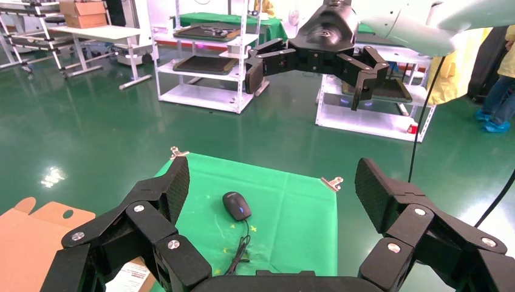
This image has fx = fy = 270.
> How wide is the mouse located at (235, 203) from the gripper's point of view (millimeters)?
57 millimeters
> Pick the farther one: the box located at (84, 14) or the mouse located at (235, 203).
the box
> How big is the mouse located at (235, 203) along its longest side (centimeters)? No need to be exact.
9 centimeters
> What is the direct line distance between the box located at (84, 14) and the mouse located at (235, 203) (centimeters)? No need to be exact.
363 centimeters
